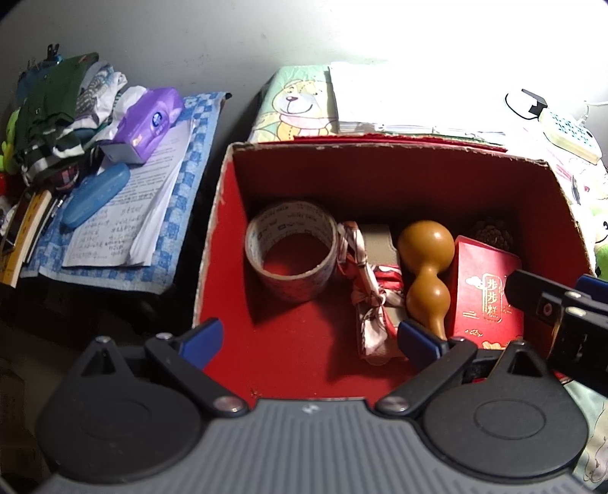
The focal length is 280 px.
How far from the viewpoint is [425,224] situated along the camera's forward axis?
24.0 cm

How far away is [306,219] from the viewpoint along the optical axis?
0.889 feet

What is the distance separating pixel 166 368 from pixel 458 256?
9.61 inches

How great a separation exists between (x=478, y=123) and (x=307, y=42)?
1.139 ft

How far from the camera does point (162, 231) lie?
0.335 m

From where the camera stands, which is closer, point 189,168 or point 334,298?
point 334,298

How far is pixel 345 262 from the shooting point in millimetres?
240

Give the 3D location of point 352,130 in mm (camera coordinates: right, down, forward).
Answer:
(58, -170, 367)

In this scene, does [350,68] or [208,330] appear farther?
[350,68]

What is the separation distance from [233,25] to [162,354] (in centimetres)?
57.8

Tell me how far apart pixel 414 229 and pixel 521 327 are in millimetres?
139

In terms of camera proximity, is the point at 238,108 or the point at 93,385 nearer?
the point at 93,385

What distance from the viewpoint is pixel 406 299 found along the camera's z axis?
0.232 m

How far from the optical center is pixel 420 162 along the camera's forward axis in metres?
0.205

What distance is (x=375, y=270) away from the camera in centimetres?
24.3

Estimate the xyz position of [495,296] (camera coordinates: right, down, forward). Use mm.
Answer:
(165, 38, 213)

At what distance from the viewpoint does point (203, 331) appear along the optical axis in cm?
10.9

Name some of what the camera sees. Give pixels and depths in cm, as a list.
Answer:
- tape roll [290,250]: 29.2 cm
- purple tissue pack [150,121]: 37.5 cm
- blue case [95,193]: 34.9 cm
- red cardboard box [217,243]: 17.0 cm
- pine cone [492,231]: 24.4 cm
- red envelope [486,292]: 21.6 cm
